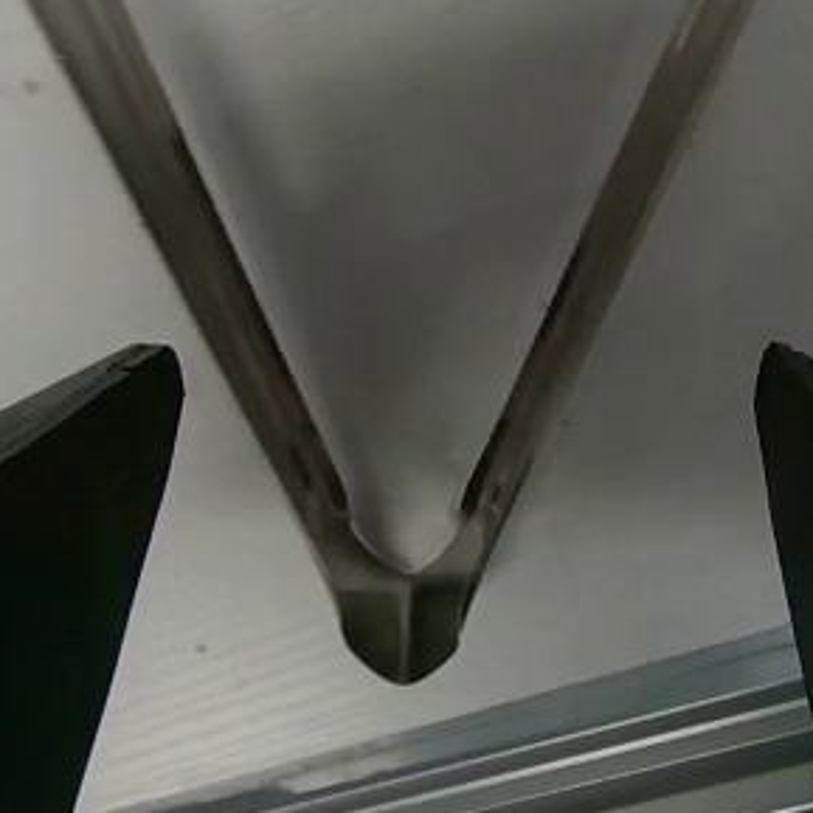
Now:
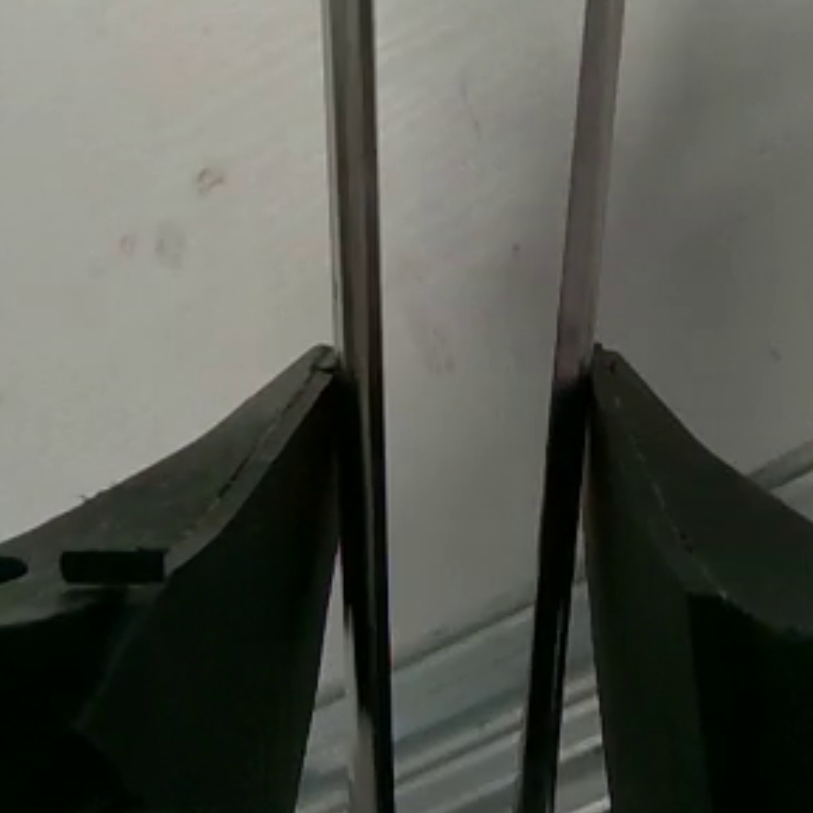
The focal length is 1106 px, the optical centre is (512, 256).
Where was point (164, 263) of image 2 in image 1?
hidden
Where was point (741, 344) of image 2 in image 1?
hidden
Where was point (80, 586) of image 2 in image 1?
on the gripper
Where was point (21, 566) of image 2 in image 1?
on the gripper
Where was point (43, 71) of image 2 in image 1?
[46, 203]
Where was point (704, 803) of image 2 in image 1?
on the gripper
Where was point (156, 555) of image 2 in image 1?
on the gripper
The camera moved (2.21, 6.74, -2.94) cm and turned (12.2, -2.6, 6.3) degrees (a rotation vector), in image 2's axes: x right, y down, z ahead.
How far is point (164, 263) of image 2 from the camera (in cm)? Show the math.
Match in image 1: hidden, so can't triangulate
Depth: about 20.8 cm
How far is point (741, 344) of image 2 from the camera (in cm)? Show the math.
Match in image 1: hidden, so can't triangulate
Depth: about 21.4 cm
